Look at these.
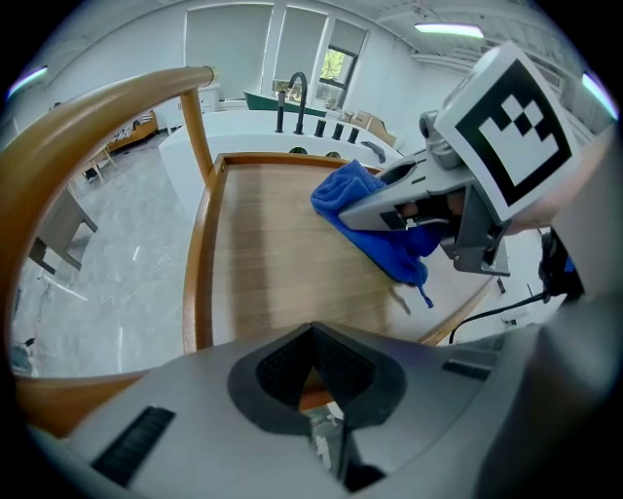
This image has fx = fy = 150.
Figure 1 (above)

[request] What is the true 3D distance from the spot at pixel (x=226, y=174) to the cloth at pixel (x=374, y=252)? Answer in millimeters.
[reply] around 220 mm
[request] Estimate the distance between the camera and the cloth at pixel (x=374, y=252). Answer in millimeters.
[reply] around 152 mm
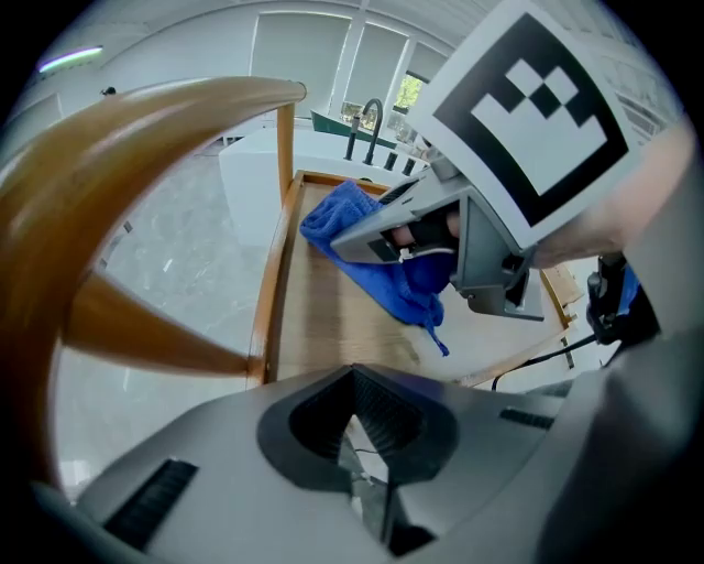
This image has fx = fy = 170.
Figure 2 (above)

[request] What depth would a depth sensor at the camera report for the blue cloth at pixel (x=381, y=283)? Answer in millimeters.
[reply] around 145 mm
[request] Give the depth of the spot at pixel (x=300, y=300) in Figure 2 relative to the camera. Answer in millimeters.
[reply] around 140 mm
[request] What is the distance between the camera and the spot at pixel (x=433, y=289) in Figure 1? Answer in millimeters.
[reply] around 160 mm
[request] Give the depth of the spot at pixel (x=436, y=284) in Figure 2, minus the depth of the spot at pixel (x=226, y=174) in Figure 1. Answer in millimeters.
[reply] -51 mm
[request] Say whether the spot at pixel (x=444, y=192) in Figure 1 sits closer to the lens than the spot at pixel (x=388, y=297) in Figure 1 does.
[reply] yes
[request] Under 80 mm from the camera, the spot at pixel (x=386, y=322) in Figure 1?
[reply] no
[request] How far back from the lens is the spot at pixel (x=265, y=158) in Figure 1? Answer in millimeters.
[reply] around 203 mm
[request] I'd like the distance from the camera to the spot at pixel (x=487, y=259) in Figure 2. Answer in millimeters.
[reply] around 69 mm
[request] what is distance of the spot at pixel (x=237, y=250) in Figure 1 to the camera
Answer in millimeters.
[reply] around 132 mm
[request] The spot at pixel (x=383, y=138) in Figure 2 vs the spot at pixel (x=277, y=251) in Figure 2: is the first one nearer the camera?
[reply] no
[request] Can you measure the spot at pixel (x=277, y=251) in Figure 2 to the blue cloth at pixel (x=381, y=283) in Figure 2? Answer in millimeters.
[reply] around 97 mm
